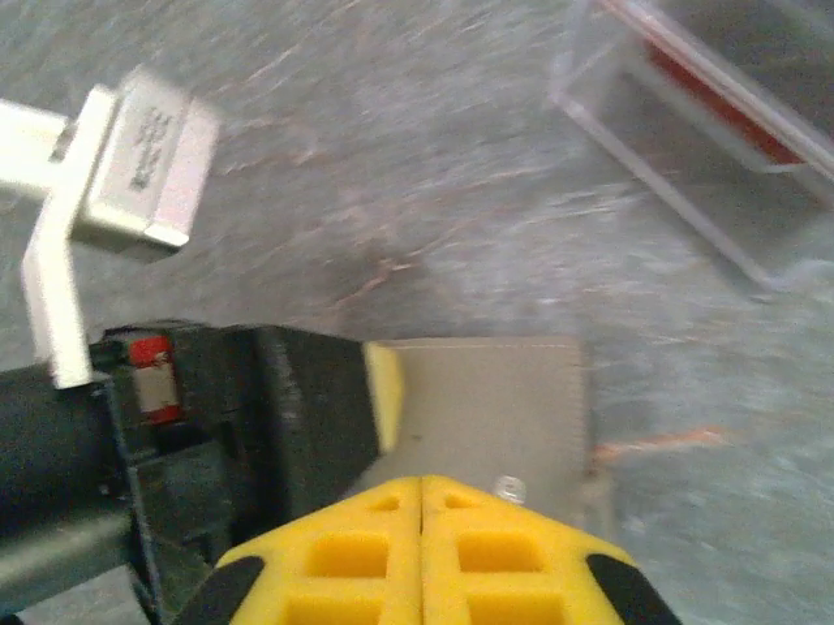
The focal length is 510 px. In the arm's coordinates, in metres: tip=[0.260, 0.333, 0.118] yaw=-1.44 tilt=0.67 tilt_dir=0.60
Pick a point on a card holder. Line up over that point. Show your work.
Card holder: at (495, 397)
Spot straight below the gripper: (515, 439)
Gap right in the image ≈ -0.007 m
Gap up in the image ≈ 0.015 m
Image right, in the arm's axes = (cos(yaw), sin(yaw)) = (cos(-1.44), sin(-1.44)) = (0.130, -0.991)
Image up, in the arm's axes = (-sin(yaw), cos(yaw)) = (0.991, 0.130)
Move = gap right × image right + gap up × image up = -0.007 × (0.130, -0.991) + 0.015 × (0.991, 0.130) = (0.014, 0.009) m
New position = tip + move = (0.260, 0.333) + (0.014, 0.009) = (0.274, 0.342) m
Distance to move = √(0.014² + 0.009²) = 0.017 m
Already lined up (within 0.02 m)? 0.017 < 0.02, so yes
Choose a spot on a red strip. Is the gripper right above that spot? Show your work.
Red strip: at (719, 102)
Spot straight below the gripper: (515, 439)
Gap right in the image ≈ 0.074 m
Gap up in the image ≈ 0.116 m
Image right, in the arm's axes = (cos(yaw), sin(yaw)) = (cos(-1.44), sin(-1.44)) = (0.130, -0.991)
Image up, in the arm's axes = (-sin(yaw), cos(yaw)) = (0.991, 0.130)
Move = gap right × image right + gap up × image up = 0.074 × (0.130, -0.991) + 0.116 × (0.991, 0.130) = (0.125, -0.058) m
New position = tip + move = (0.260, 0.333) + (0.125, -0.058) = (0.385, 0.275) m
Distance to move = √(0.125² + (-0.058)²) = 0.138 m
Lined up (within 0.02 m)? 0.138 ≥ 0.02, so no
